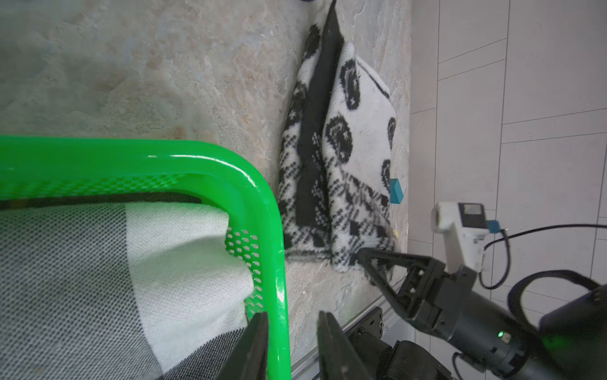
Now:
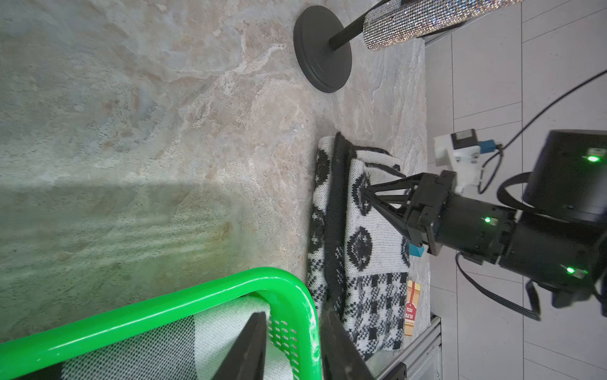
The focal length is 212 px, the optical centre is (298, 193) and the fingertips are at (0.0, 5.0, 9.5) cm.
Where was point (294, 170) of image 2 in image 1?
[262, 84]
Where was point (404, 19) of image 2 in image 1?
out of view
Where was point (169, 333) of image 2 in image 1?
[88, 218]
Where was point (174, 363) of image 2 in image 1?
[97, 253]
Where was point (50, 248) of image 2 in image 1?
out of view
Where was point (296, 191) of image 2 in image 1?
[264, 108]
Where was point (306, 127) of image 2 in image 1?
[276, 36]
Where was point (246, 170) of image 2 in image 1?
[201, 69]
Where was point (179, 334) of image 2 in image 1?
[102, 222]
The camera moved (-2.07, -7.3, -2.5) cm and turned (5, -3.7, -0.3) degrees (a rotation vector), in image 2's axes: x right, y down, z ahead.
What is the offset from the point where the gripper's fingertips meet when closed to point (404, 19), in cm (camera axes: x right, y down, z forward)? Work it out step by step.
Same point in image 1: out of view, so can't triangulate
Estimated depth: about 21.0 cm
Right of the camera: about 10.5 cm
Down from the camera: about -16.2 cm
From the fingertips = (right, down, depth) - fingertips = (10.5, -16.2, 21.0) - (0.0, 5.0, 9.5) = (10.5, -21.2, 11.5) cm
Between the fingers? no
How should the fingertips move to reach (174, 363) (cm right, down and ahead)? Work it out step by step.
Same point in image 1: (97, 253)
Lens distortion: small, but non-square pixels can throw off triangulation
Estimated depth: about 15.6 cm
Right of the camera: about -9.1 cm
Down from the camera: about 11.7 cm
From the fingertips = (right, down, depth) - fingertips = (-9.1, 11.7, 15.6) - (0.0, 5.0, 9.5) = (-9.1, 6.7, 6.1) cm
Between the fingers? no
